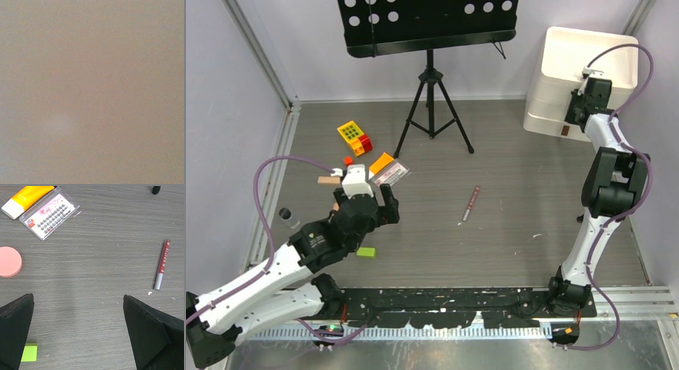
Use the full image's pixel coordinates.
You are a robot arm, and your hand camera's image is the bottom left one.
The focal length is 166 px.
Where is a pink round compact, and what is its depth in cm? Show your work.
Position in the image: (5, 261)
Opposite edges: (5, 246), (5, 277)
Apparent span = 277 - 246 = 31 px
Actual span ≈ 5.6 cm
Distance = focal length · actual span / apparent span = 166 · 5.6 / 31 = 30.0 cm
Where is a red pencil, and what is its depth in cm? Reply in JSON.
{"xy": [162, 264], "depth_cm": 38.4}
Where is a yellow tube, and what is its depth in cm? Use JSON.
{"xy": [27, 195], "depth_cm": 32.7}
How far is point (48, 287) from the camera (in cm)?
32.2
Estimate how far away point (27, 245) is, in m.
0.328
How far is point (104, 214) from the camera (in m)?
0.384
